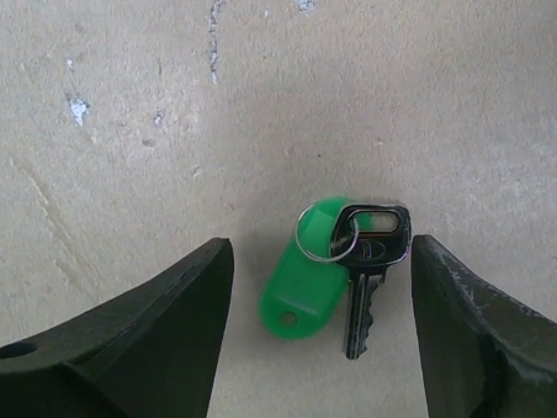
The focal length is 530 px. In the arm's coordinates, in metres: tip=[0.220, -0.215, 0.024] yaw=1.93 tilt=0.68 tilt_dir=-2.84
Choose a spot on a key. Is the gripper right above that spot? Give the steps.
Key: pixel (380, 250)
Spot straight below the gripper: (322, 238)
Error right in the picture ≈ 0.018 m
Error up in the picture ≈ -0.004 m
Picture right, in the arm's axes = (cos(yaw), sin(yaw)) = (cos(1.93), sin(1.93)) = (-0.352, 0.936)
Picture up, in the arm's axes = (-sin(yaw), cos(yaw)) = (-0.936, -0.352)
Move = error right × picture right + error up × picture up = 0.018 × (-0.352, 0.936) + (-0.004) × (-0.936, -0.352) = (-0.003, 0.018) m
New position = tip + move = (0.220, -0.215) + (-0.003, 0.018) = (0.217, -0.197) m
Length of the move = √((-0.003)² + 0.018²) = 0.018 m
Lined up (within 0.02 m)? 0.018 < 0.02, so yes
